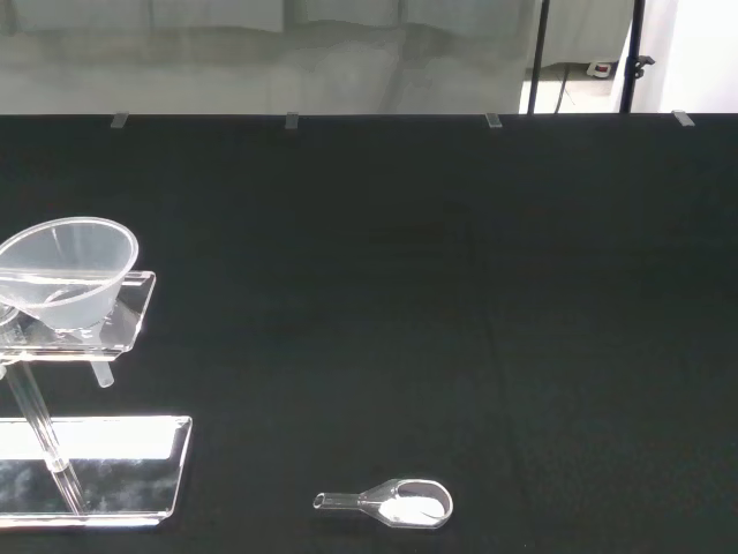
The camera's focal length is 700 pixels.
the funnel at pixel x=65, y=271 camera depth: 0.474 m
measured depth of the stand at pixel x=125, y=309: 0.462 m
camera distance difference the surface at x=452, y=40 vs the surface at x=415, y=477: 0.658 m
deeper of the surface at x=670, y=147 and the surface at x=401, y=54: The surface at x=401, y=54
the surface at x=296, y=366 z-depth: 0.667 m
